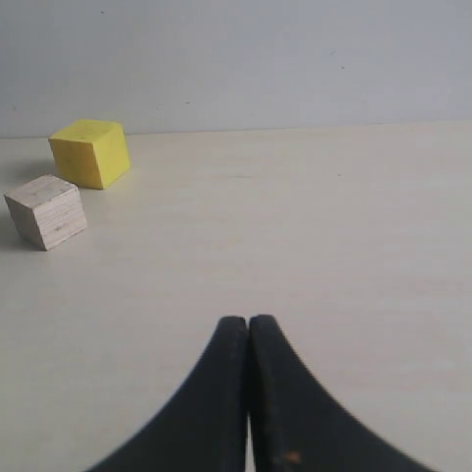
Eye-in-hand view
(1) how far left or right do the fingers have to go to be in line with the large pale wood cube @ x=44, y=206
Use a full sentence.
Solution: To line the gripper up with the large pale wood cube @ x=44, y=206, it needs to move 18.1 cm left.
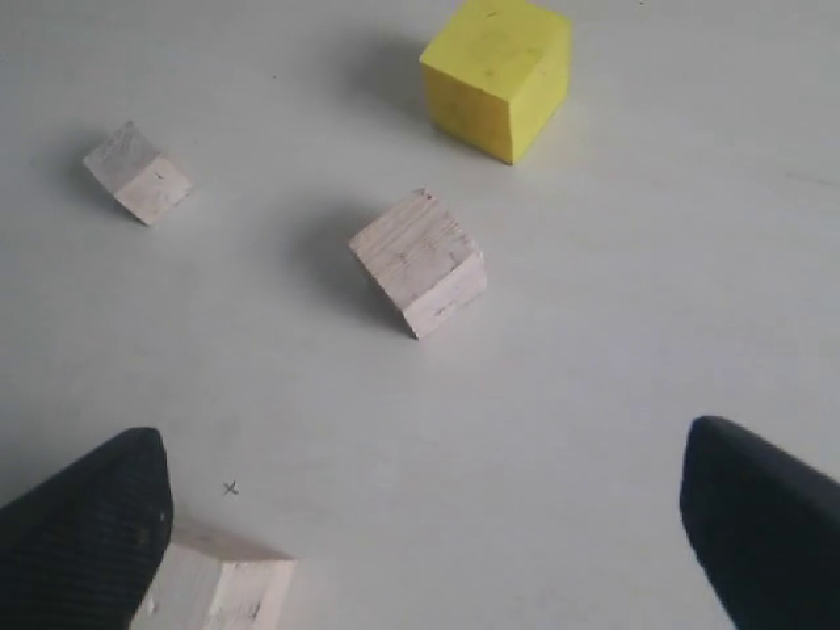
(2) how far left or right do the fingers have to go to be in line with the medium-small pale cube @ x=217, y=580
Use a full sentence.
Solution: To line the gripper up with the medium-small pale cube @ x=217, y=580, it needs to move 7.7 cm left.
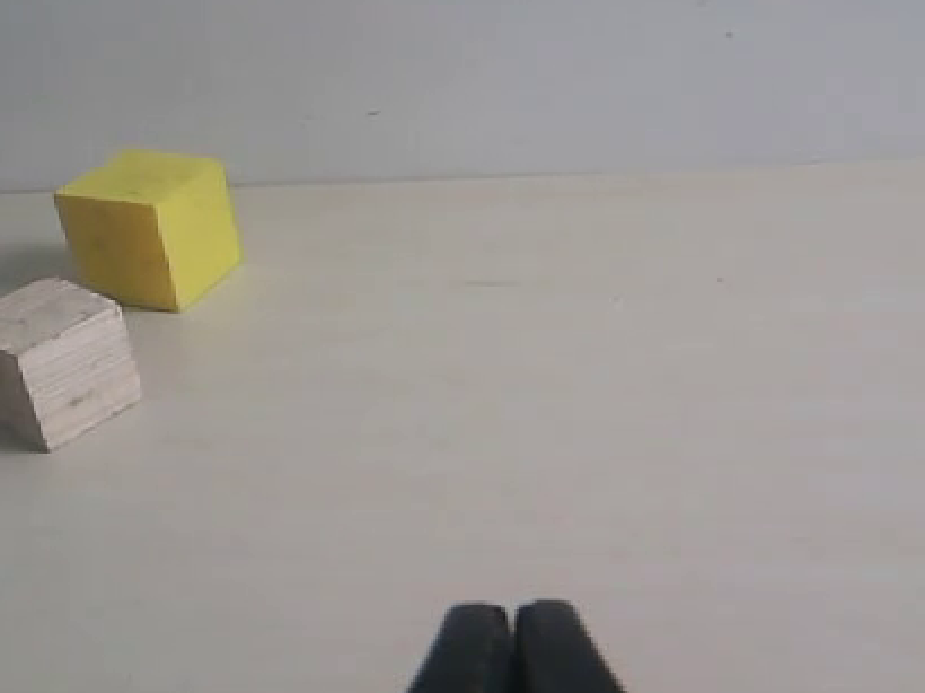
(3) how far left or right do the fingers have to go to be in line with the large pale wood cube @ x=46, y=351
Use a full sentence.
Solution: To line the gripper up with the large pale wood cube @ x=46, y=351, it needs to move 18.2 cm left.
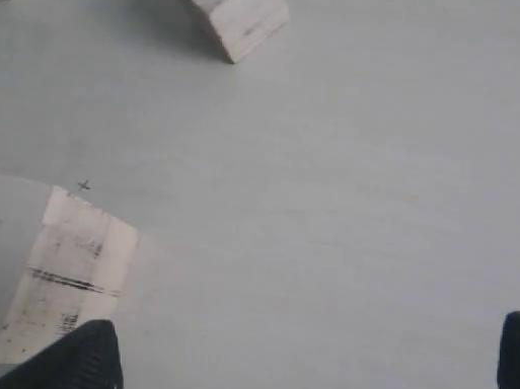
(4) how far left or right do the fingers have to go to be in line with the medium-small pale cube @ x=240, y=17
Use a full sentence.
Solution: To line the gripper up with the medium-small pale cube @ x=240, y=17, it needs to move 3.6 cm left.
